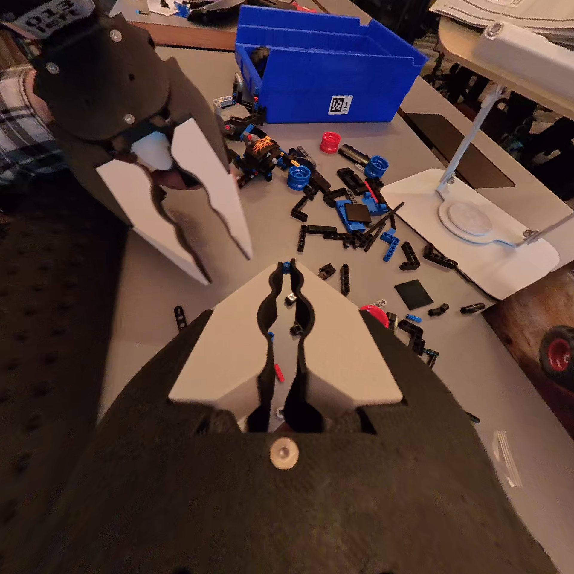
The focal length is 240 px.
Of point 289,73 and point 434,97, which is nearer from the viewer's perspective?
point 289,73

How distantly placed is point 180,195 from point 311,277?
270 mm

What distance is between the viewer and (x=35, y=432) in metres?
0.15

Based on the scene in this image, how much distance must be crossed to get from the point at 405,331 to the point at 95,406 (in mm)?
275

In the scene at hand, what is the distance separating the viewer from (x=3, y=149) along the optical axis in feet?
0.71

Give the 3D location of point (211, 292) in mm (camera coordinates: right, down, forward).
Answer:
(-77, 6, 244)

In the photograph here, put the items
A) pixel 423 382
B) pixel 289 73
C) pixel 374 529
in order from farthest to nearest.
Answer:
pixel 289 73 > pixel 423 382 > pixel 374 529

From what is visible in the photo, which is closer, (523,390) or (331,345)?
(331,345)

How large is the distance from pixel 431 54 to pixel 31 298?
11.818 ft

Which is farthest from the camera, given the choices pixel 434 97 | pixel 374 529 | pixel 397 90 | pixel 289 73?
pixel 434 97

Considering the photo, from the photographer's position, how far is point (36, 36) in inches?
4.90

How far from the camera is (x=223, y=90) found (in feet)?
1.57

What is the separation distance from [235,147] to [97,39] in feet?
0.84

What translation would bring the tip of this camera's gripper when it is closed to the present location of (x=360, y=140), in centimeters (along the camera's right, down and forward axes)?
(13.4, -25.5, 29.0)

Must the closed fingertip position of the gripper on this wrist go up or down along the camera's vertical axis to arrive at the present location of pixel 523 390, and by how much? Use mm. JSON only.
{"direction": "down", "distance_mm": 113}

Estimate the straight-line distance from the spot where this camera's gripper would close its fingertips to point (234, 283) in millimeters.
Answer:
115

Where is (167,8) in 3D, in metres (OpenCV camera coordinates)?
(-0.285, -0.668, 0.577)

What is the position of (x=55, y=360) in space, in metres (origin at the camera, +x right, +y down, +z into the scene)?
(-0.170, 0.054, 0.176)

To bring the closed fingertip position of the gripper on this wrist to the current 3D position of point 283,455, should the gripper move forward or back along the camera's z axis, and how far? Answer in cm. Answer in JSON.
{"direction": "back", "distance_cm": 10.0}

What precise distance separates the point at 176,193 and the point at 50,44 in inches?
7.03

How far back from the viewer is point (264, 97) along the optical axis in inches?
15.19

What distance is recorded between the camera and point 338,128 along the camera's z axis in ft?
1.50

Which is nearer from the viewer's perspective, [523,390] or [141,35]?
[141,35]

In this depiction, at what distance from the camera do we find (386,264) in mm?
293

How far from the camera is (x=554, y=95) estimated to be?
20.8 centimetres

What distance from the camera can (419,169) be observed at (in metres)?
0.41

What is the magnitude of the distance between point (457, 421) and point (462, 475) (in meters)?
0.01
